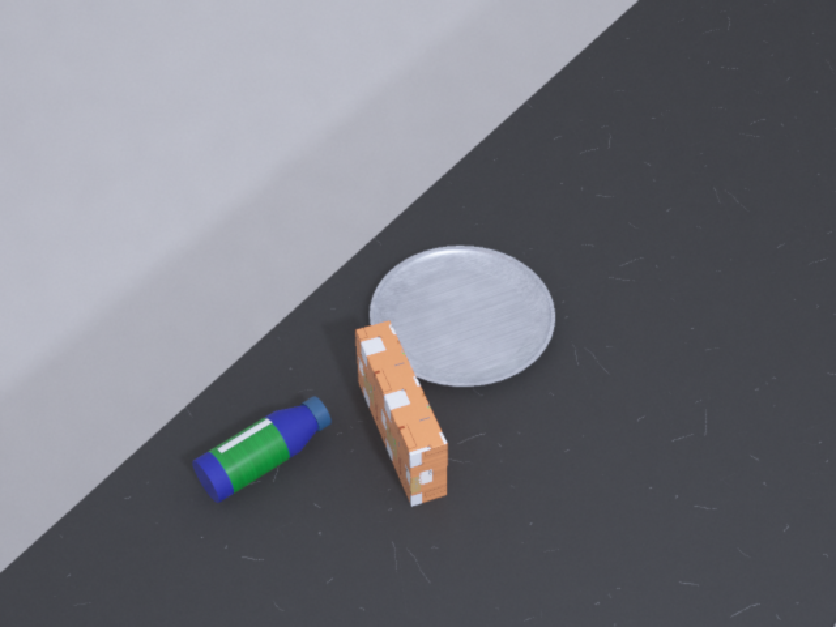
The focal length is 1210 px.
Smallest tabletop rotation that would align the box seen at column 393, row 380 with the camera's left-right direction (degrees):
70 deg
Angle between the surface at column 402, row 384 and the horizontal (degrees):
0 deg
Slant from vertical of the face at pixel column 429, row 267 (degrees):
70 deg
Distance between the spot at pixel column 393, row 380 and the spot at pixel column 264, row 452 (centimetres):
13 cm
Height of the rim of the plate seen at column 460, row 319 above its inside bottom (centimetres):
1 cm
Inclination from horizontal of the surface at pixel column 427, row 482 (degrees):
90 deg
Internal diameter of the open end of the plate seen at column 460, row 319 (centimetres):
17 cm
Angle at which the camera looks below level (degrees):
49 deg
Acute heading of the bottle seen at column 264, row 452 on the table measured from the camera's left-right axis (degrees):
38 deg
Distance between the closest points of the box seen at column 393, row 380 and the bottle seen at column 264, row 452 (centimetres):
4 cm
